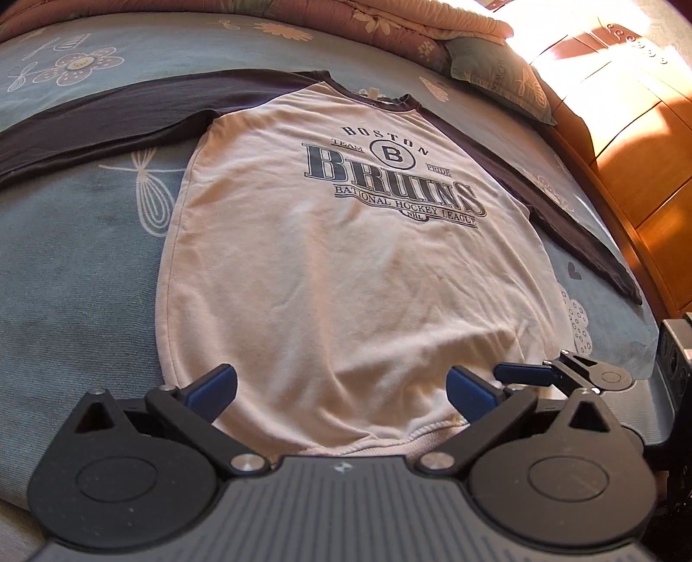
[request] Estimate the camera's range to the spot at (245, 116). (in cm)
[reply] 30.6 centimeters
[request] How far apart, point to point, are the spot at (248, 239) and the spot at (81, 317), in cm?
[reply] 13.5 centimeters
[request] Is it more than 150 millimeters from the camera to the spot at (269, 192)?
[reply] Yes
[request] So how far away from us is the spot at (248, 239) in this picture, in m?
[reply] 0.232 meters
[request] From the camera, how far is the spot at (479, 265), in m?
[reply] 0.322 meters
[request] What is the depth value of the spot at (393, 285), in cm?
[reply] 25.7 centimeters
